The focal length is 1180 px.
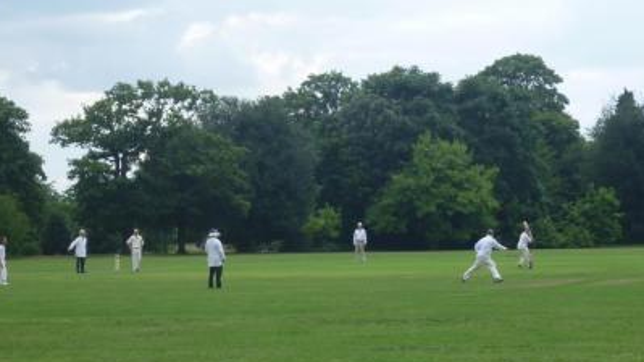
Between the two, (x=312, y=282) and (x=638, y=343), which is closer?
(x=638, y=343)

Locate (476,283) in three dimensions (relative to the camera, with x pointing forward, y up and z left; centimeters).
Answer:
(3659, -318, -481)

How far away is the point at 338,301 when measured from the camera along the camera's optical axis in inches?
1138

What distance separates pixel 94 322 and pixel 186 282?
17545 mm

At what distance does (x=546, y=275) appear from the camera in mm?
41192

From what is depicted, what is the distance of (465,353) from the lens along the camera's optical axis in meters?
17.1

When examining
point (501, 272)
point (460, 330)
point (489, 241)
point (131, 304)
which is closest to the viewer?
point (460, 330)

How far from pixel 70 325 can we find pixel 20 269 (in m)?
38.7

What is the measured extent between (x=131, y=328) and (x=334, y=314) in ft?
15.0

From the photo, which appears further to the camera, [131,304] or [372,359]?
[131,304]

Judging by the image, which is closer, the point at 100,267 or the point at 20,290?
the point at 20,290

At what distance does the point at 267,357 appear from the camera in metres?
17.0

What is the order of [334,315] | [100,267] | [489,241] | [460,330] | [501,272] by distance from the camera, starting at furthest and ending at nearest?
[100,267]
[501,272]
[489,241]
[334,315]
[460,330]

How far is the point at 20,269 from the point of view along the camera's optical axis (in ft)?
199

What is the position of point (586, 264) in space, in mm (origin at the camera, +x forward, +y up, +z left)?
(52031, -3676, -11703)

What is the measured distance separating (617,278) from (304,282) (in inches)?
404

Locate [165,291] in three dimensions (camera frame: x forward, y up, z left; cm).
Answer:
(3519, -329, 465)

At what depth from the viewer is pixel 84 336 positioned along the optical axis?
20.9 metres

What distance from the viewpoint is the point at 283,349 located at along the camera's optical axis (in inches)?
710

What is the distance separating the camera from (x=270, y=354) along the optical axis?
57.2 feet

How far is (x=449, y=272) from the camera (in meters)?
45.3

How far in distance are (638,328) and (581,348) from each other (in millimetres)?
3238

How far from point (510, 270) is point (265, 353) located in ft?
98.1
